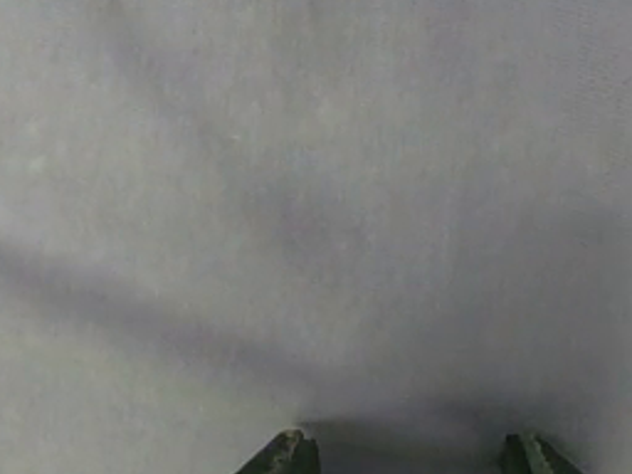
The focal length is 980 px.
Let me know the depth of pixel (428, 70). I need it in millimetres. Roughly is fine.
132 mm.
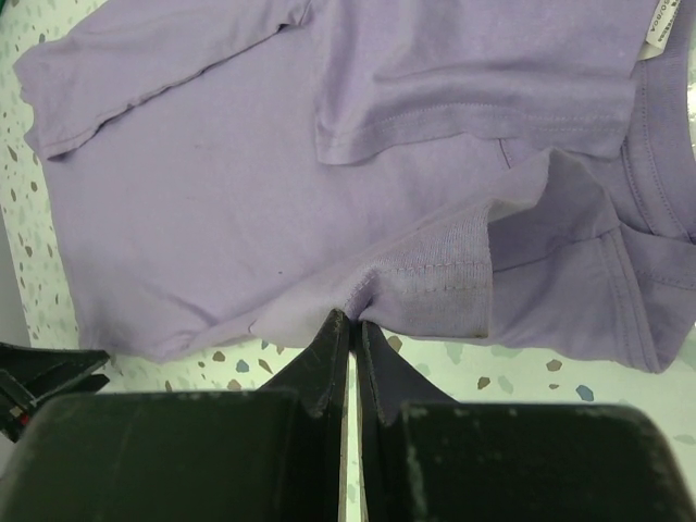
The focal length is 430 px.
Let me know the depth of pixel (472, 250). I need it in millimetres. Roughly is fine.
136 mm.
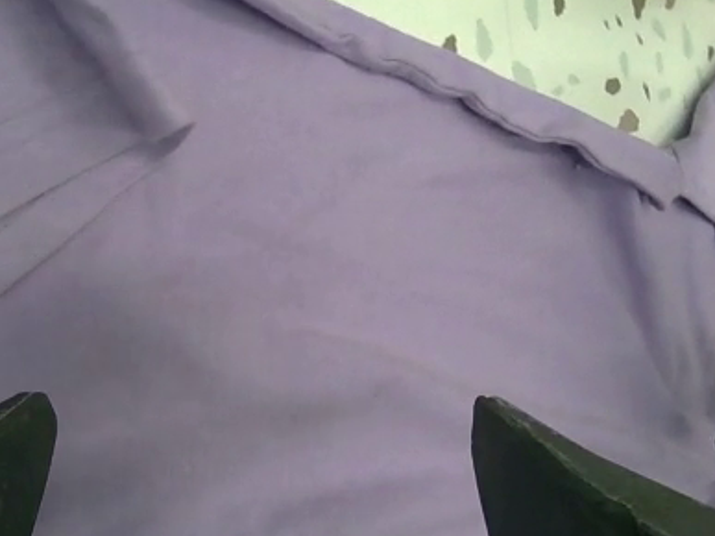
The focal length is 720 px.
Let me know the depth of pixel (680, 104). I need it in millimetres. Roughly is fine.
408 mm.
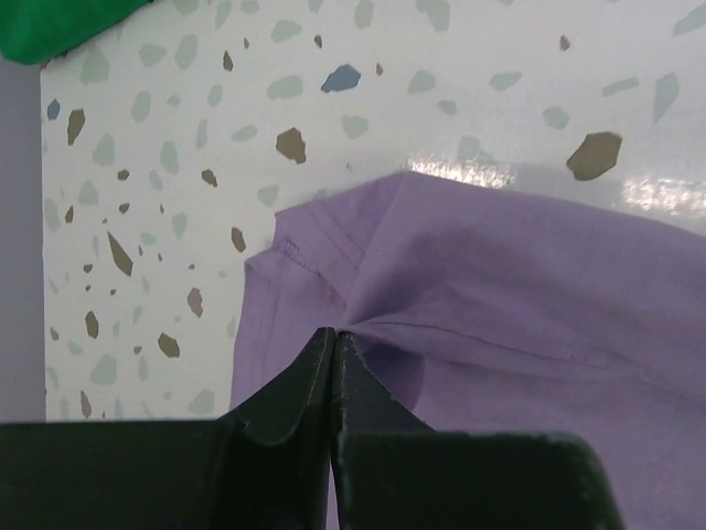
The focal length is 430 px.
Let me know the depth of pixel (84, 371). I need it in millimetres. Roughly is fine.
307 mm.
